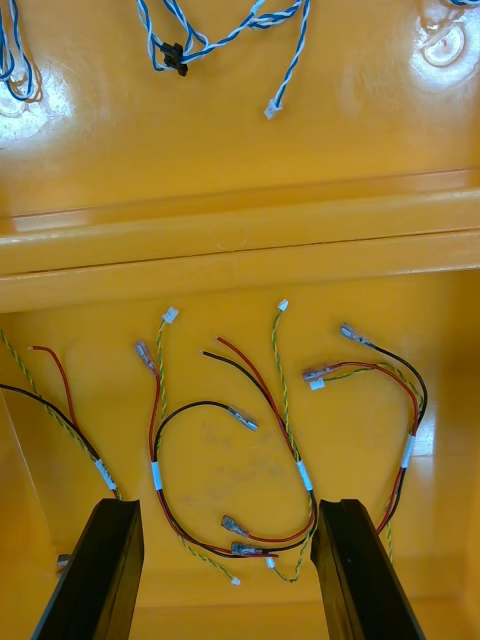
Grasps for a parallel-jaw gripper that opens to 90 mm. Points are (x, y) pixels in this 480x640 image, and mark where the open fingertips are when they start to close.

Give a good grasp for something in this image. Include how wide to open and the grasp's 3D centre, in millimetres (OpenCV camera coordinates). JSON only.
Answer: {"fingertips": [[365, 358], [379, 327]], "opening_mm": 21, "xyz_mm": [81, 14, 226]}

